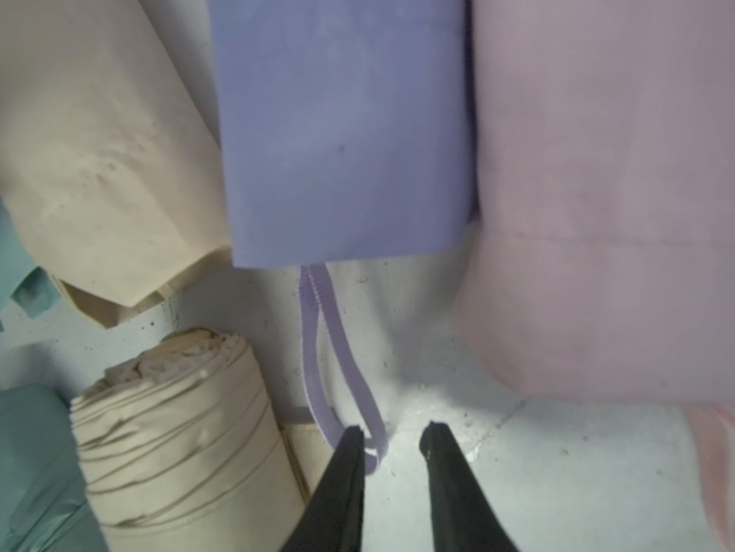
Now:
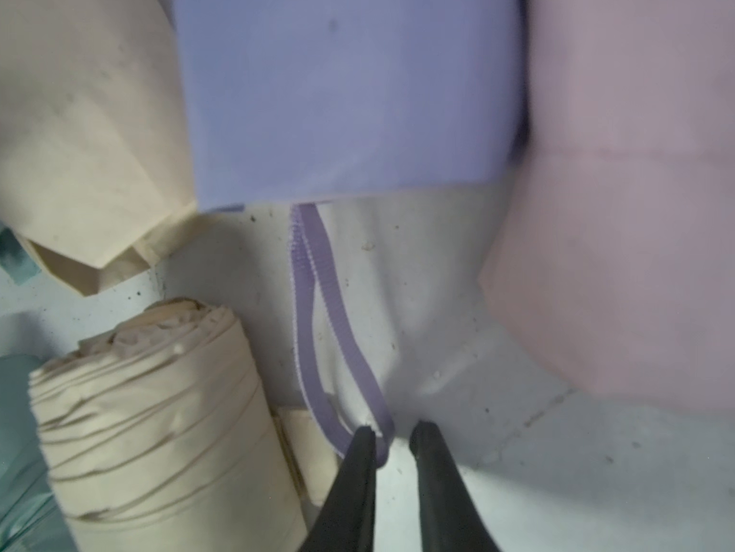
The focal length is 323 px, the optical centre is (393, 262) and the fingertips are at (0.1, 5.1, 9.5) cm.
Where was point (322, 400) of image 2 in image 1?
[326, 412]
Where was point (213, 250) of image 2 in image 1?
[224, 284]
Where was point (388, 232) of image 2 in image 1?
[379, 268]
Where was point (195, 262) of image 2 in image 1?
[207, 294]
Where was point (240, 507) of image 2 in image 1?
[256, 509]
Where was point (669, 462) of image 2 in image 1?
[611, 451]
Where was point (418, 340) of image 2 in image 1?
[405, 358]
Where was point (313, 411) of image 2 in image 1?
[319, 422]
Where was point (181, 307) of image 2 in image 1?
[199, 336]
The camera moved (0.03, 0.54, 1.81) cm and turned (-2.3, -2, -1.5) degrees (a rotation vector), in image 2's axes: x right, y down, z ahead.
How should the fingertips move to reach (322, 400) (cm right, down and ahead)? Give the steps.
Match in image 1: (326, 412)
Lens distortion: small, but non-square pixels can throw off triangulation
Estimated depth ≈ 10.0 cm
Right of the camera ≈ -2.2 cm
Down from the camera ≈ 4.0 cm
From the fingertips = (right, down, depth) - fingertips = (-2.2, 4.0, 10.0) - (0.1, 5.1, 9.5) = (-2.3, -1.1, 0.5) cm
Would closing now pinch that exact spot? maybe
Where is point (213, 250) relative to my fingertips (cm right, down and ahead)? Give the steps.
Match in image 1: (224, 284)
Lens distortion: small
Corrected for the turn = (224, 284) rotated by (2.3, 2, 1.5) degrees = (238, 267)
Disparity in x = 238 - 213 = 25 px
Pixels from centre = 238 - 393 = -155 px
Depth = (focal length × move right - pixels from centre × move ahead) / disparity = (323 × 0.03 - (-155) × 1.81) / 25 = (9.69 - (-280.55)) / 25 = 290.24 / 25 = 11.6 cm
Right of the camera = (x - centre x) × depth / focal length = (213 - 393) × 11.6 / 323 = -6.5 cm
Down from the camera = (y - centre y) × depth / focal length = (250 - 262) × 11.6 / 323 = -0.4 cm
From the fingertips = (right, down, depth) - fingertips = (-6.5, -0.4, 11.6) - (0.1, 5.1, 9.5) = (-6.6, -5.5, 2.1) cm
Would closing now pinch that exact spot? no
